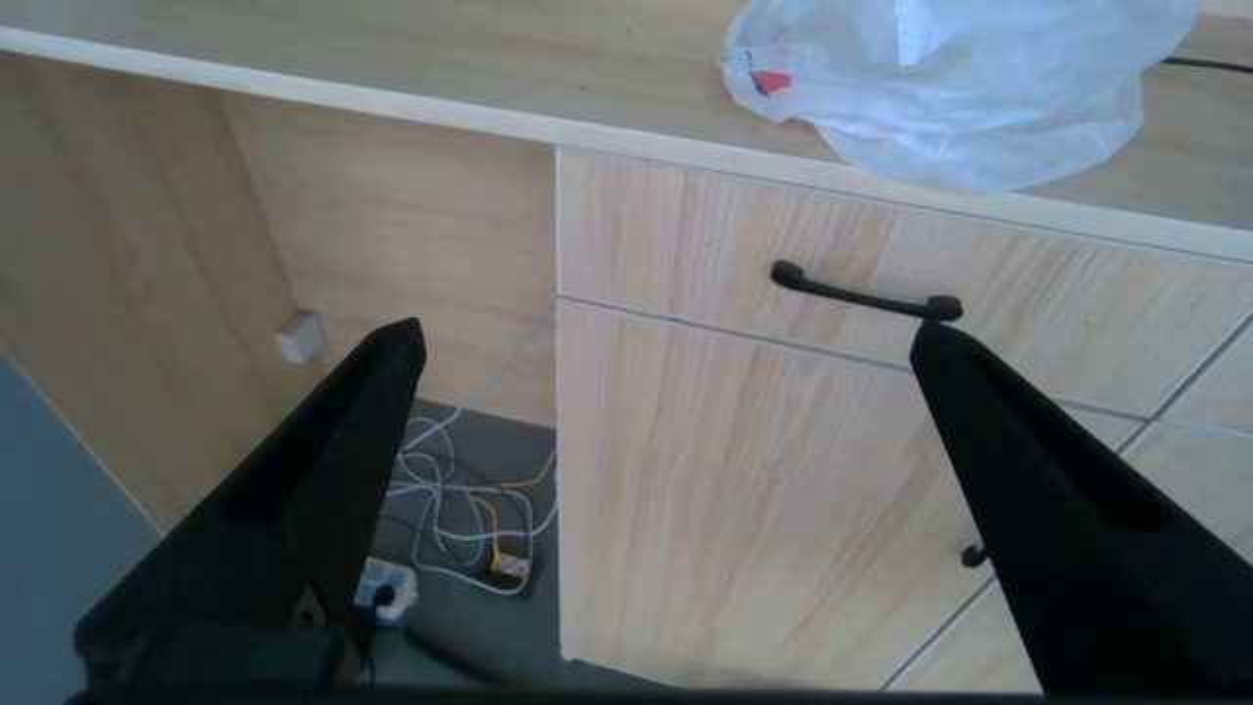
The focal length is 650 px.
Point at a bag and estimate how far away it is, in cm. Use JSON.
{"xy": [964, 94], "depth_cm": 32.9}
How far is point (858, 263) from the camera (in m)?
0.423
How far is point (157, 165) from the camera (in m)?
0.899
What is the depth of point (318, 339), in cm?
129.2
